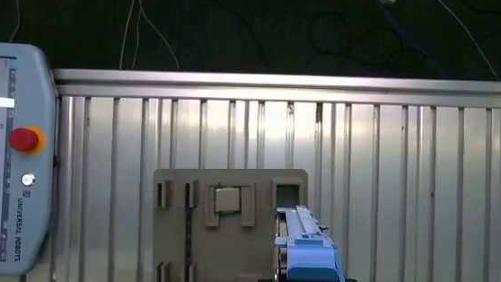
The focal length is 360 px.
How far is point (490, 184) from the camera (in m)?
0.50
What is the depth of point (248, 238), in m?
0.48
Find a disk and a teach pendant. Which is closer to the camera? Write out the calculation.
Disk: at (305, 270), depth: about 12.1 cm
Teach pendant: at (19, 163), depth: about 45.0 cm
Depths: 12.1 < 45.0
Closer: disk
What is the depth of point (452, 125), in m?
0.50
